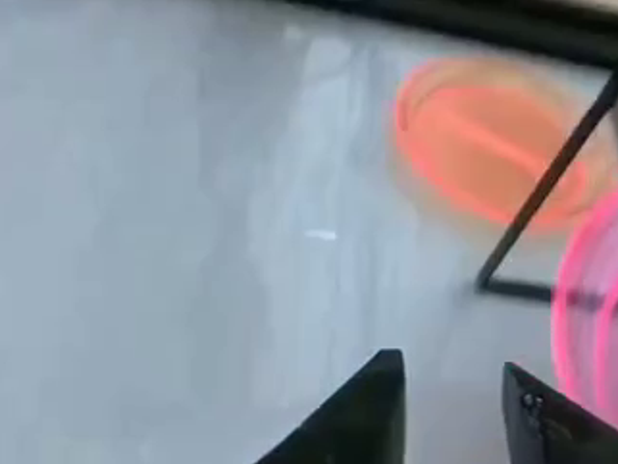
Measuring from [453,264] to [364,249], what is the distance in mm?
51

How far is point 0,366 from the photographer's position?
275 mm

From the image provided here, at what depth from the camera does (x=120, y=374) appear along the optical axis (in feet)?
0.918

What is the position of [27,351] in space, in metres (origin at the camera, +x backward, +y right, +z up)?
(-0.281, -0.119, -0.052)

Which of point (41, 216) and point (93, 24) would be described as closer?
point (41, 216)

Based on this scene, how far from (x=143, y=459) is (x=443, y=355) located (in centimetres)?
14.7

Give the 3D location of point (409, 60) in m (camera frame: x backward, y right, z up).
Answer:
(-0.446, 0.073, 0.122)

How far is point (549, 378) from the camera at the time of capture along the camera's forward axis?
307 millimetres

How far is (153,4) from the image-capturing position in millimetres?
437

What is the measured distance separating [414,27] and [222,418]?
0.328 meters

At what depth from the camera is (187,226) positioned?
1.091ft

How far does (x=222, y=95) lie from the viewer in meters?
0.395

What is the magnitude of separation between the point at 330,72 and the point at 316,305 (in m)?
0.181

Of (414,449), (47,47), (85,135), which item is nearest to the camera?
(414,449)

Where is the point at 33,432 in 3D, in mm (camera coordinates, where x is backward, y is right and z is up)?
(-260, -109, -81)

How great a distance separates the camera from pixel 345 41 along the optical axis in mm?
448

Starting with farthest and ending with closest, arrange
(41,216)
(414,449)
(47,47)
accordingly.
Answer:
(47,47) > (41,216) > (414,449)

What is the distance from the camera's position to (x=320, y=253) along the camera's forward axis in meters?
0.334

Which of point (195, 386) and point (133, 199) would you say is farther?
point (133, 199)

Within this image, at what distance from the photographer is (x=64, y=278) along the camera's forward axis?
0.999 feet

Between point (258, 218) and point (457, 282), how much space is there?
0.372 feet

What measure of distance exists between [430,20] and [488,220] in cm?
18.1

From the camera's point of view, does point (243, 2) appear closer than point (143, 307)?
No
